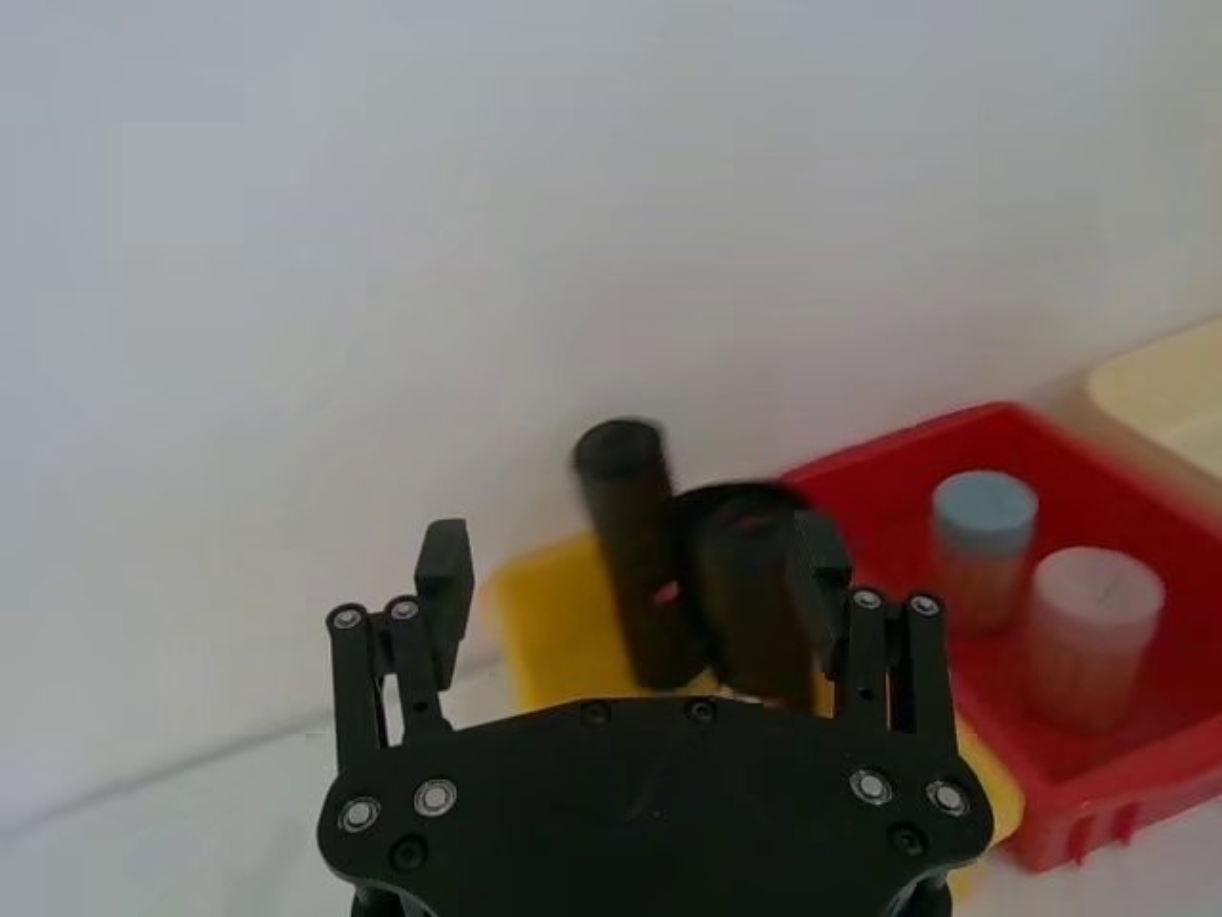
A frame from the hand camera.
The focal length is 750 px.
What is the true length of the pink-lidded jar at 1096,600, not its size in pixels? A rough figure will do.
about 9 centimeters
What's the camera's distance to the pink-lidded jar at 1096,600? A rough figure will do.
about 34 centimeters
